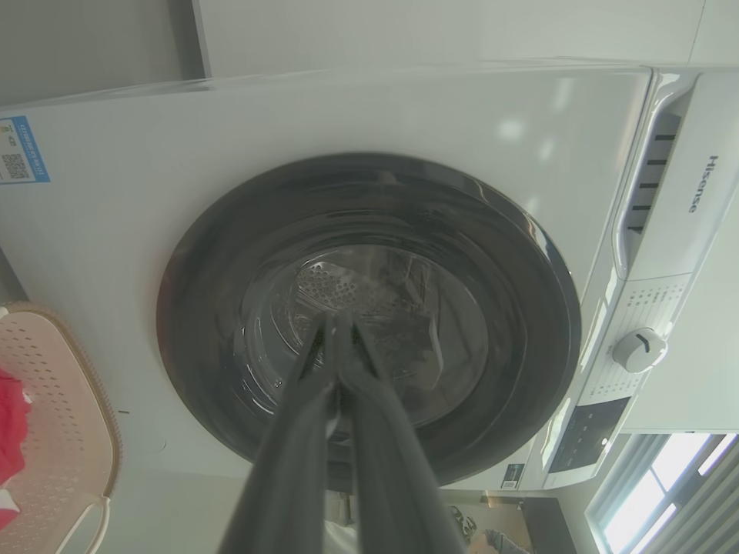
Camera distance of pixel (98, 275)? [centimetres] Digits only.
45.4
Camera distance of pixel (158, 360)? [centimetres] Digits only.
51.8
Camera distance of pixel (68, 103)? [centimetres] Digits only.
36.0
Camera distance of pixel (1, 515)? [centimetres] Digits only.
33.7
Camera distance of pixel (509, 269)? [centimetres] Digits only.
38.7
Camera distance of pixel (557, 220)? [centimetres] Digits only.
39.3
